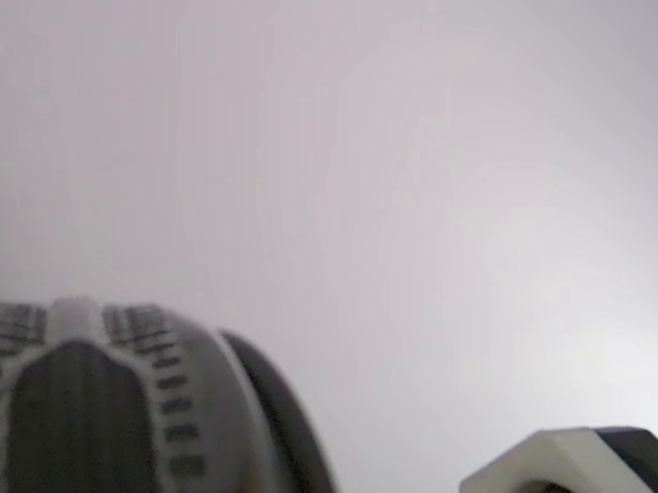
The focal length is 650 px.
> How far back from the lens is the spot at (580, 374), in m? Just the number.
0.801
> How far back from the lens is the spot at (382, 131), in m? Just the number.
0.739
> How far back from the lens is the spot at (392, 361), in m? Just the number.
0.774
> How far back from the lens is the spot at (55, 213), in m? Just the number.
0.692
> How far back from the lens is the spot at (499, 354), in m? Just the number.
0.788
